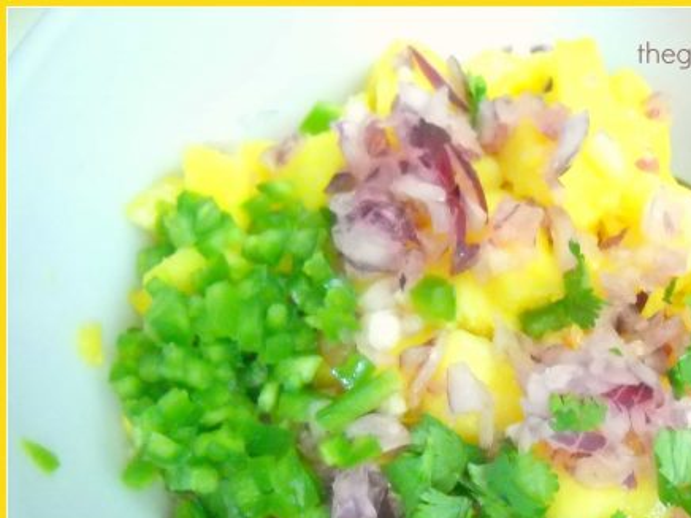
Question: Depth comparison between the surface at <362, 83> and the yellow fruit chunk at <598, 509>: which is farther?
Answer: surface at <362, 83>

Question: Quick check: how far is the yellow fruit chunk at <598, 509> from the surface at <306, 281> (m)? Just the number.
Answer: 0.068

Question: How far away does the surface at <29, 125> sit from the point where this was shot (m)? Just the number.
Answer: 0.289

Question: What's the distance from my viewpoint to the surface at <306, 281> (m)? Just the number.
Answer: 0.295

